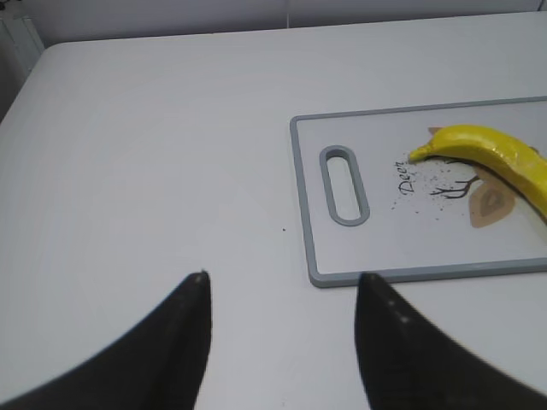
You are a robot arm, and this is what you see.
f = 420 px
The image puts the spot at x=308, y=209 at a depth of 43.0 centimeters.
The spot at x=308, y=62 sits 60.3 centimeters from the camera.
The depth of the spot at x=183, y=258 is 40.6 centimeters.
Given the spot at x=29, y=321 and the spot at x=73, y=131, the farther one from the lens is the spot at x=73, y=131.
